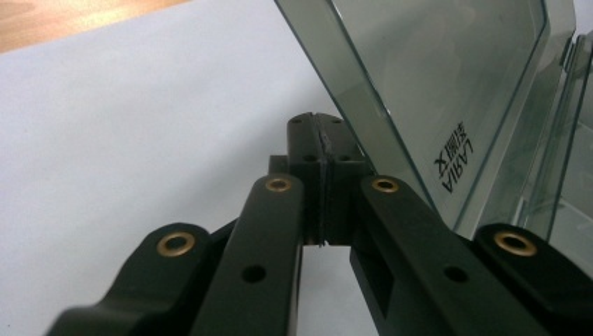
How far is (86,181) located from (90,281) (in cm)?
4.0

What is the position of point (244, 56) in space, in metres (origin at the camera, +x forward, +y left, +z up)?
(0.171, 0.030, 0.063)

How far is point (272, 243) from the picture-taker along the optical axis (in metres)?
0.061

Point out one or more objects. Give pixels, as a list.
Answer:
- lid (434,78)

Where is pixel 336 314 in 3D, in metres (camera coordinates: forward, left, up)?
(0.115, -0.015, -0.056)

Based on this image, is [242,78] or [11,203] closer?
[11,203]

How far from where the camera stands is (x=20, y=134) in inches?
4.89

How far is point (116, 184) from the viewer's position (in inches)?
4.82

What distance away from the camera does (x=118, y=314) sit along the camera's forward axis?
4.6 centimetres

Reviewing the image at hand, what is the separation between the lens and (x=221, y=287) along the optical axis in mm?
51

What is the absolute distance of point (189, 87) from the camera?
6.03 inches

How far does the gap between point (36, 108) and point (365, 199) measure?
146mm

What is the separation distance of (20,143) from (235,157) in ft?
0.283

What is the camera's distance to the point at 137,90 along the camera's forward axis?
0.480 ft

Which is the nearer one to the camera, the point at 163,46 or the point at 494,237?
the point at 494,237

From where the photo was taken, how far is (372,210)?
0.072 m

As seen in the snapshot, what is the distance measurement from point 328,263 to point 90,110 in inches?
4.94

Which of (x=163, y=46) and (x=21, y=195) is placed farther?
(x=163, y=46)
